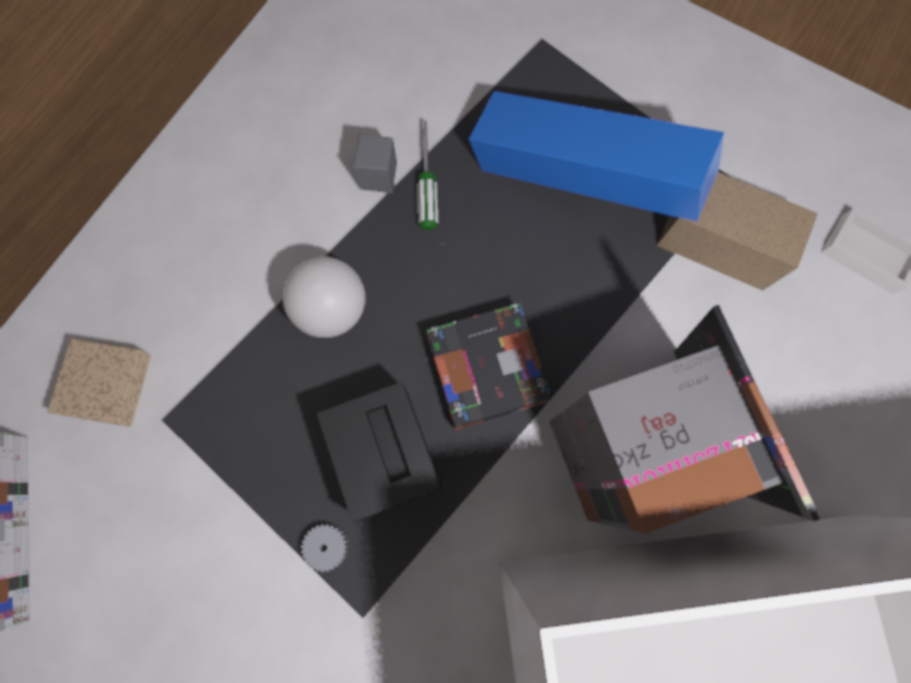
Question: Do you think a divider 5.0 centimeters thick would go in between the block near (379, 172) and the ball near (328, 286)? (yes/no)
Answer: Yes.

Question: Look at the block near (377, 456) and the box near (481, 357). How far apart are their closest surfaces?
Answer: 2.7 centimeters.

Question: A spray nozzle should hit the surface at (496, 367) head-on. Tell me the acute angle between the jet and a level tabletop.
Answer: 90 degrees.

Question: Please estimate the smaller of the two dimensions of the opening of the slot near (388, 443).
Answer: 1.7 centimeters.

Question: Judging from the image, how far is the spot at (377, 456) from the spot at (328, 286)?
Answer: 13.6 centimeters.

